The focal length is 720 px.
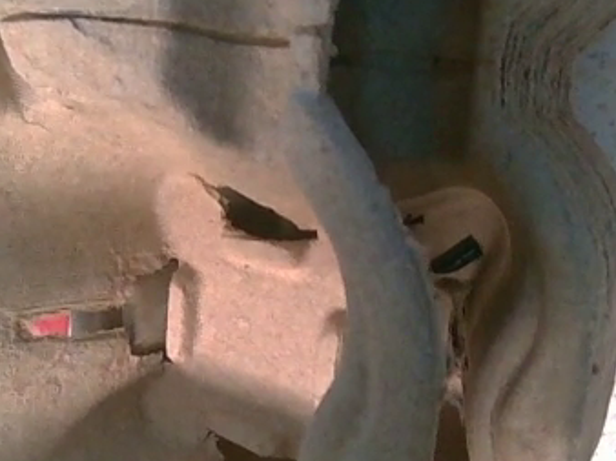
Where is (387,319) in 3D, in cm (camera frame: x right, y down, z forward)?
(0.8, 0.9, 7.3)

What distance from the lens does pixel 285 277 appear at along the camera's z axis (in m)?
0.13

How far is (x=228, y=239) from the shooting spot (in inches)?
5.25

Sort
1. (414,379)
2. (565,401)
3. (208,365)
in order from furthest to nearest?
(208,365) → (565,401) → (414,379)

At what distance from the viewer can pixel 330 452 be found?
3.15 inches

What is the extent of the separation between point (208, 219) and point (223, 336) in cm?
2.3

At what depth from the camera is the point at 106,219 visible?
0.14 meters

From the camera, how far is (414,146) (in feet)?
0.37

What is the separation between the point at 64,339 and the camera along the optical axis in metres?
0.14

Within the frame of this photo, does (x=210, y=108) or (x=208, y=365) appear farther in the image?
(x=208, y=365)

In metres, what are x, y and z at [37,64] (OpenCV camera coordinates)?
(-0.036, -0.022, 0.098)

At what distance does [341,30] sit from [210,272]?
55 mm

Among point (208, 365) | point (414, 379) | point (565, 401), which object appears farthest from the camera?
point (208, 365)

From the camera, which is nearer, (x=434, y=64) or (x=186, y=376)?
(x=434, y=64)

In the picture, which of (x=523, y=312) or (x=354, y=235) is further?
(x=523, y=312)

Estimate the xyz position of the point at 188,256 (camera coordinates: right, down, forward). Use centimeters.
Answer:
(-2.4, 0.5, 14.3)

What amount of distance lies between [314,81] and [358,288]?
0.02 metres

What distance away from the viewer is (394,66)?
109 millimetres

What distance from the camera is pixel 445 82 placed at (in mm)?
109

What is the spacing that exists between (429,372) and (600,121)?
0.14 metres

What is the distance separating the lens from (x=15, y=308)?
13.0cm

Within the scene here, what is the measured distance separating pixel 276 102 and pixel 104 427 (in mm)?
97
